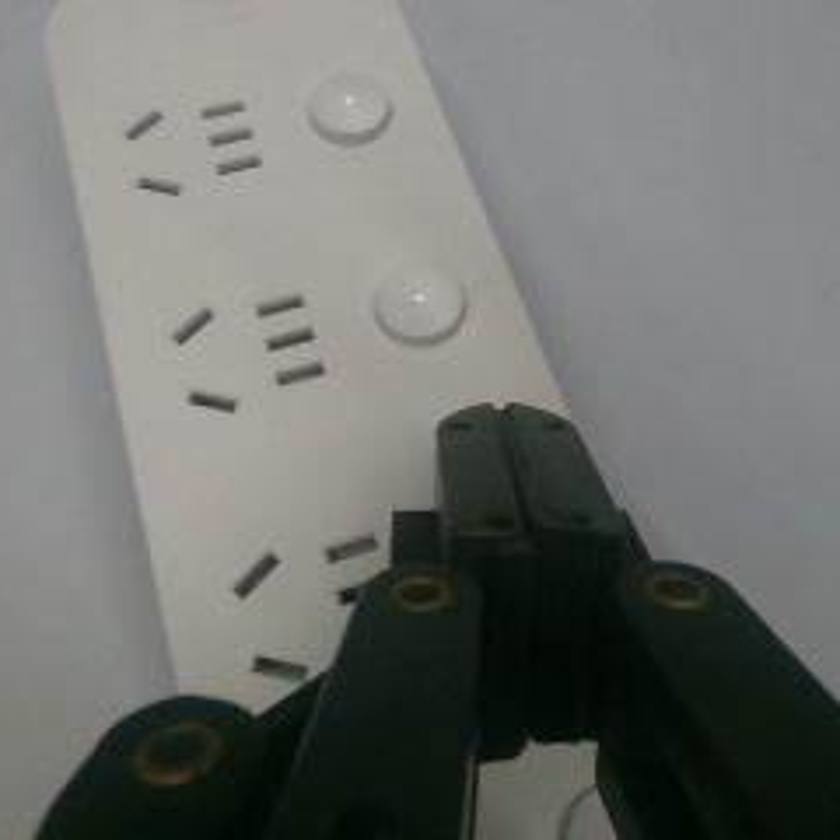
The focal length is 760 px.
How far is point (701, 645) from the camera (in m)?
0.063
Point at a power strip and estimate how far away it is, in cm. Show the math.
Pixel: (204, 264)
Edge pixels: (110, 366), (511, 283)
Size in pixels = √((511 − 110)² + (366 − 283)²) = 409 px
Physical size ≈ 6.6 cm
Distance = focal length × physical size ÷ size in pixels = 760 × 6.6 ÷ 409 = 12.3 cm
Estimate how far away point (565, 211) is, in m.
0.172
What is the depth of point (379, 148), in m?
0.135
